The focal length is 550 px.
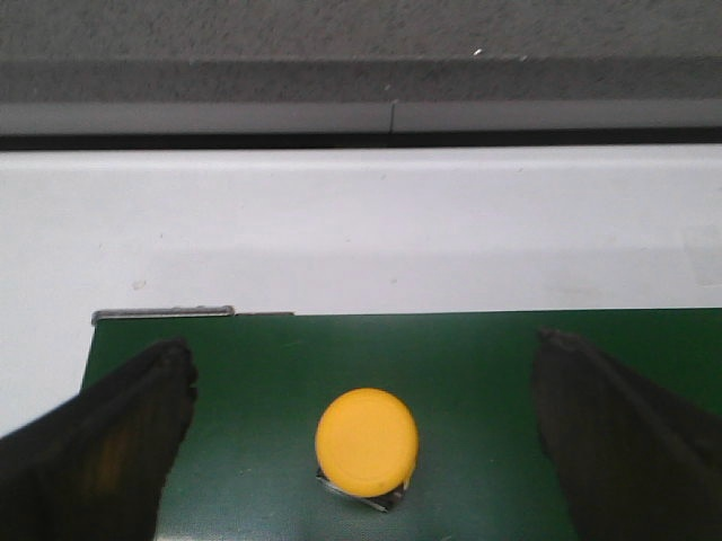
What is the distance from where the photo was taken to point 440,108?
41.4 cm

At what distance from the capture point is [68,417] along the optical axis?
75mm

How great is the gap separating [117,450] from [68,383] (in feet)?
1.051

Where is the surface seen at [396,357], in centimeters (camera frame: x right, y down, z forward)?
(1.8, 6.0, 29.3)

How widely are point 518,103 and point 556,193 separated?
74mm

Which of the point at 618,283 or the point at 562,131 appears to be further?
the point at 562,131

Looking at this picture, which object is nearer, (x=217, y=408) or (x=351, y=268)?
(x=217, y=408)

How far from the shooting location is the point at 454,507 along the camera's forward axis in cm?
25.8

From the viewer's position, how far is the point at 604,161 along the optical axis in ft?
1.434

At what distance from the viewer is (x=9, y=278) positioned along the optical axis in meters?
0.391

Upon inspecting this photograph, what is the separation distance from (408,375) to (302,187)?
0.193 metres

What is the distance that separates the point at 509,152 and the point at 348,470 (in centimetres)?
31.0

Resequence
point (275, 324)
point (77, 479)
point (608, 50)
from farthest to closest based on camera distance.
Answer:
point (608, 50) > point (275, 324) > point (77, 479)

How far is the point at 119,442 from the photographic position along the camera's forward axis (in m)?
0.079

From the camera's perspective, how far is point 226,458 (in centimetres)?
27.0

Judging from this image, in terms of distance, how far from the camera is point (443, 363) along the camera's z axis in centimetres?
29.1

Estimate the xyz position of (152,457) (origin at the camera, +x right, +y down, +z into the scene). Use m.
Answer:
(-0.033, 0.034, 0.089)

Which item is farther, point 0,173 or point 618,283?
point 0,173

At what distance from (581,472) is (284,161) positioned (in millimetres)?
377

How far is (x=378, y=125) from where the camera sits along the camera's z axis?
1.434ft

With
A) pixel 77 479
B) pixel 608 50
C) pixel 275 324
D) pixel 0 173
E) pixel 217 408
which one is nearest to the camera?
pixel 77 479

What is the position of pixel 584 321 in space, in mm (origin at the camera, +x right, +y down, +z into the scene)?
(120, 41, 300)

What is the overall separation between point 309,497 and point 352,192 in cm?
22.9
